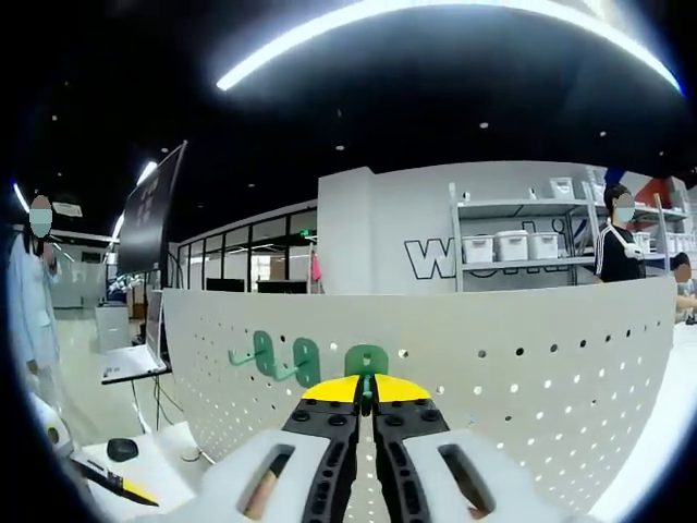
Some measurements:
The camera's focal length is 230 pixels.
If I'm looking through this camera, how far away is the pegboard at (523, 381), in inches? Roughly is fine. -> 4 in
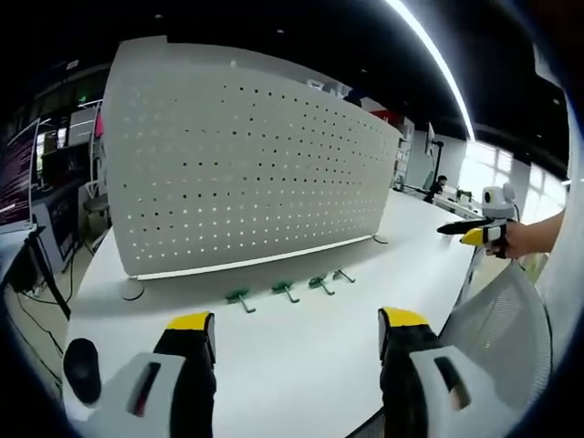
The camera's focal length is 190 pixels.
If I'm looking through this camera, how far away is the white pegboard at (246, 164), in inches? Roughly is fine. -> 12 in
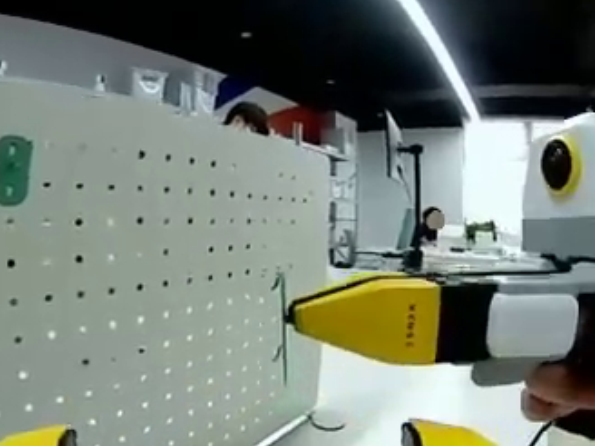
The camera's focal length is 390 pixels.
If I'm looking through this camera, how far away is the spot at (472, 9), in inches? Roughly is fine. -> 111 in
